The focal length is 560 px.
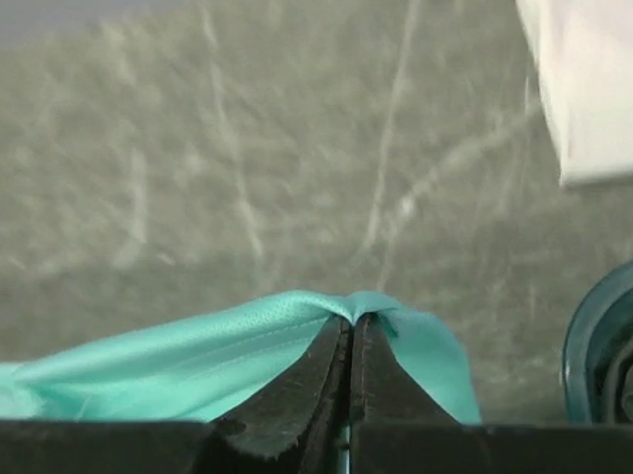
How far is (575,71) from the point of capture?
1.386ft

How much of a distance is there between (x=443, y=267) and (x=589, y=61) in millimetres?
199

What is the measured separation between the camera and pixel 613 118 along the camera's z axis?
1.334 feet

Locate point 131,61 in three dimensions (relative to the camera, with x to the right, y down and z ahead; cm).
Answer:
(-19.7, -18.8, 62.8)

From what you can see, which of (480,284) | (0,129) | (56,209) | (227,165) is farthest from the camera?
(0,129)

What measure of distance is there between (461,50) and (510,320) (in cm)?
24.9

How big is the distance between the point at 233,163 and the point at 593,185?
1.068ft

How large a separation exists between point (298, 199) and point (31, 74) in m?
0.375

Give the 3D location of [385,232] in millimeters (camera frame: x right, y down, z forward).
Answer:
(60, -4, 478)

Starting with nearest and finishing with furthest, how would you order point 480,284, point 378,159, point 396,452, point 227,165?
point 396,452 < point 480,284 < point 378,159 < point 227,165

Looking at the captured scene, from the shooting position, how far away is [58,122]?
637 millimetres

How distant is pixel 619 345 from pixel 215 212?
1.199 feet

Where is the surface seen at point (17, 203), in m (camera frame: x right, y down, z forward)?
(-0.315, -0.035, 0.625)

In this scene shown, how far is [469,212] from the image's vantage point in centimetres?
45.8

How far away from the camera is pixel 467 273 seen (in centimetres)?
44.5

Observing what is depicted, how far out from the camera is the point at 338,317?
135 mm

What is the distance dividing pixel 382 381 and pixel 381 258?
0.383 meters

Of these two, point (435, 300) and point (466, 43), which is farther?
point (466, 43)

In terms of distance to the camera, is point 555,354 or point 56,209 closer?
point 555,354

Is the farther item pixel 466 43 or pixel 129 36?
pixel 129 36

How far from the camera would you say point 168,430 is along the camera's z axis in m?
0.035

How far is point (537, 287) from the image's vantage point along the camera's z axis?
423 millimetres

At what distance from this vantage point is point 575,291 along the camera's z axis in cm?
41.2
